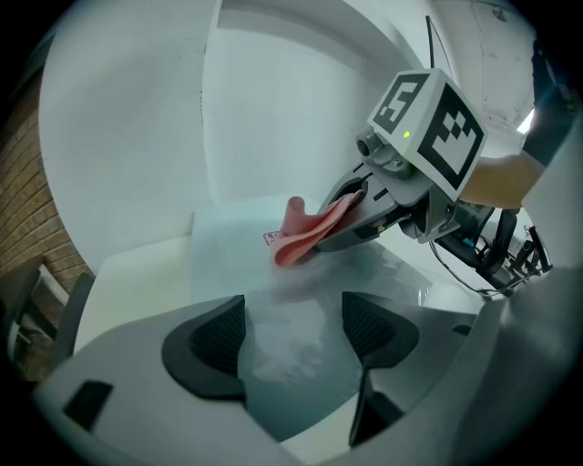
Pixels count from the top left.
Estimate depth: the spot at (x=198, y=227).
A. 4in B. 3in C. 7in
C
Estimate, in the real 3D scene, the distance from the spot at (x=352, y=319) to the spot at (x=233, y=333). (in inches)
3in.
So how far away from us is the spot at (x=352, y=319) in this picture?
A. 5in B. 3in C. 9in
B
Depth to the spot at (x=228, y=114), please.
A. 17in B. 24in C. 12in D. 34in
C
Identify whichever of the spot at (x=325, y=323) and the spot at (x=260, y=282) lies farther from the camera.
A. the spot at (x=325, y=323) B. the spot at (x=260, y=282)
B
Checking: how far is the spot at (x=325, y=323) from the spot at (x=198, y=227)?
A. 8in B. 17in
A
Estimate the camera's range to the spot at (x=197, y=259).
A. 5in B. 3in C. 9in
A
